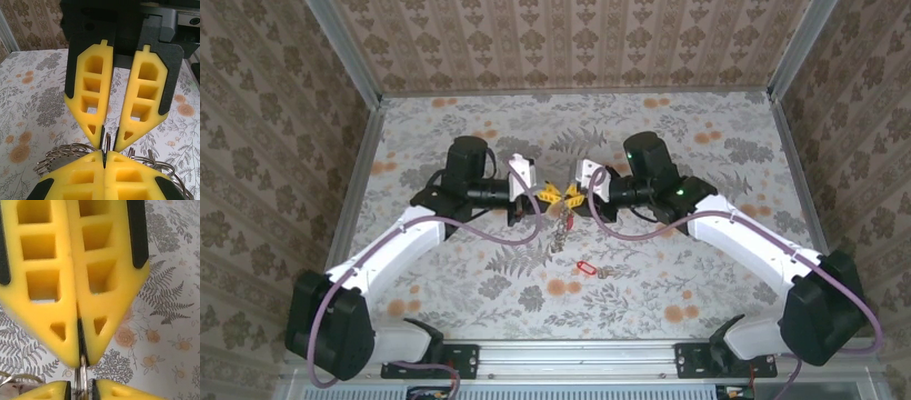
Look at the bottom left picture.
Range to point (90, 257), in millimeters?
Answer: 86 mm
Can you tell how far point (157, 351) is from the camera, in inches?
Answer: 14.4 in
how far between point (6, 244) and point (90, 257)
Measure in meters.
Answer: 0.026 m
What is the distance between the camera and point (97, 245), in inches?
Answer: 3.7 in
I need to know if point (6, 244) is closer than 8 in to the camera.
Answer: yes
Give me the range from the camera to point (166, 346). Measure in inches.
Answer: 14.7 in
